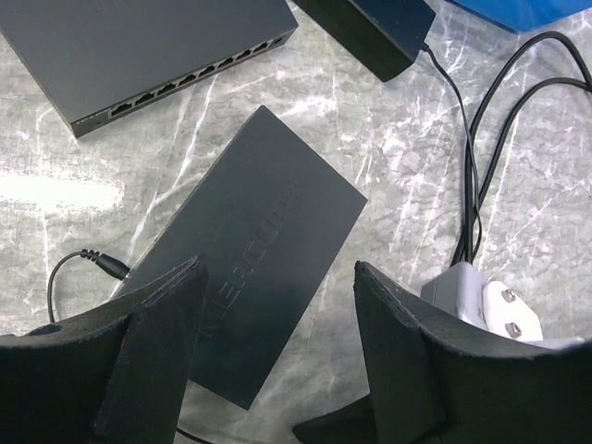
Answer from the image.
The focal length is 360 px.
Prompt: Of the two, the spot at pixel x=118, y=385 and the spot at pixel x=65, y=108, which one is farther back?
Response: The spot at pixel x=65, y=108.

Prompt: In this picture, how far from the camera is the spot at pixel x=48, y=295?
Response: 7.6 inches.

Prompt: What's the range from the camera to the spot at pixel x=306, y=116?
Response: 10.7 inches.

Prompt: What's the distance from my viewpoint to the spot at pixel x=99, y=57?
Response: 7.5 inches.

